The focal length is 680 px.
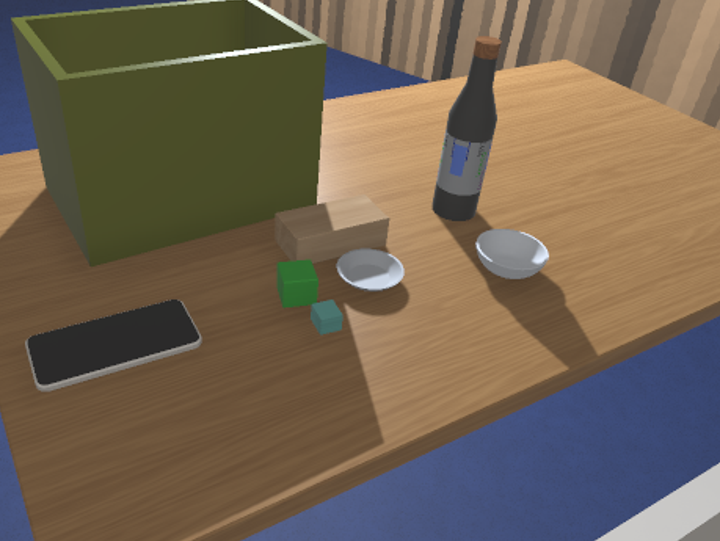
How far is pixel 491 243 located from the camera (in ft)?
2.79

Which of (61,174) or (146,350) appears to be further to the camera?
(61,174)

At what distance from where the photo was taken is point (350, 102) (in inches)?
47.13

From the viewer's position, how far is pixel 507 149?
1.10 meters

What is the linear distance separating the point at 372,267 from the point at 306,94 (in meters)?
0.22

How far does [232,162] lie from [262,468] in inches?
14.80

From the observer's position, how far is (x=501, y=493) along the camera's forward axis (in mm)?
1517

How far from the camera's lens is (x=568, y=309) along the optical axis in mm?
782

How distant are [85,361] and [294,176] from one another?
35.2 centimetres

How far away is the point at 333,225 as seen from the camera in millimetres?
803

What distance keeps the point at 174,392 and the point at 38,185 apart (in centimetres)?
43.1

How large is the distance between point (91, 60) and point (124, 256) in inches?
9.90

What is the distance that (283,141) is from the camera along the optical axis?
819 millimetres

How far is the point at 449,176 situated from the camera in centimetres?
87.9

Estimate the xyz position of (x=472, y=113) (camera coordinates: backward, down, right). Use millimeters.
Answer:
(-827, -189, 136)

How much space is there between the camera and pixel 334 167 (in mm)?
1003

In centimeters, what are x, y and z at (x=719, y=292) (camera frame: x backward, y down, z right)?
(-83.7, 2.6, 43.1)

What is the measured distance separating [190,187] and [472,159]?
1.143ft

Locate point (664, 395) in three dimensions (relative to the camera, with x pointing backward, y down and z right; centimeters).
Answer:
(-181.2, 32.7, 79.4)
